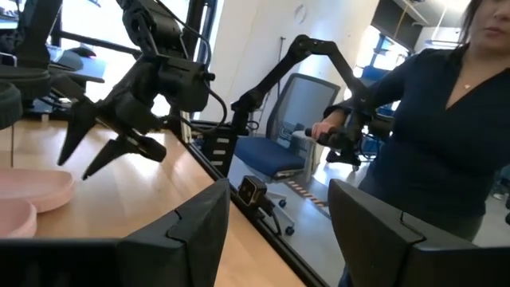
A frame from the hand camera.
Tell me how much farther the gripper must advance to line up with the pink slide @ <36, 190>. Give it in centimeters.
Around 21.0 cm forward.
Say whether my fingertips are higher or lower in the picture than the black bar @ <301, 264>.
The fingertips are higher in the picture.
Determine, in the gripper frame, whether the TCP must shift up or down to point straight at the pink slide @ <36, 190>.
In gripper coordinates, the vertical direction toward the pink slide @ <36, 190> is down.
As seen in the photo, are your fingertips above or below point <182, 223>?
The fingertips appear above point <182, 223> in the photo.
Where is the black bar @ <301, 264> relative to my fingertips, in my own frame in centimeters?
Head 5.3 cm right, 23.1 cm down and 19.5 cm forward.
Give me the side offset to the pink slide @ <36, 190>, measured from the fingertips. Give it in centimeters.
Looks like 31.4 cm left.
